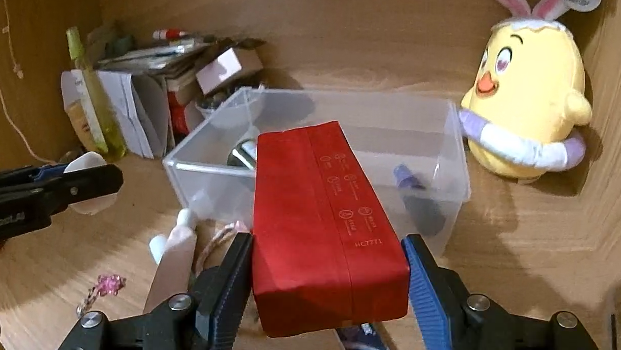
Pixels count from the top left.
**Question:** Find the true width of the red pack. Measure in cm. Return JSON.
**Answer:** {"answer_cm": 5.1}

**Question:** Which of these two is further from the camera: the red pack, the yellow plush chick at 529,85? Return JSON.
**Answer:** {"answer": "yellow plush chick"}

